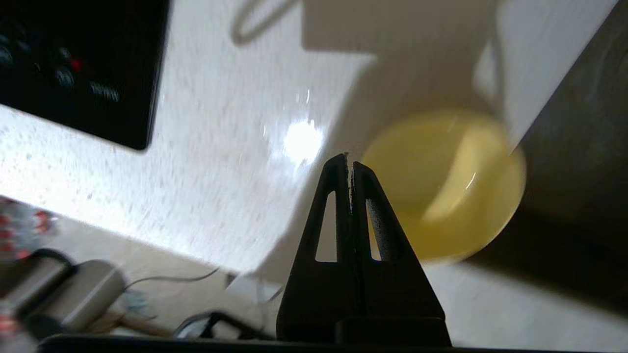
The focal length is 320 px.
Quick one: depth of the yellow bowl at column 441, row 186, in millimetres?
268

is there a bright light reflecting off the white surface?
yes, there is

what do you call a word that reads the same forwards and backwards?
it's called a palindrome.

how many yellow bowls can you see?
there's one yellow bowl.

ok so the spot at column 272, row 152 and the spot at column 496, row 167, which one is further away from the camera in this shot
spot at column 272, row 152

What distance is the spot at column 101, row 121 from the camera at, in millimetres?
276

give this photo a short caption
gripper above a speckled white counter

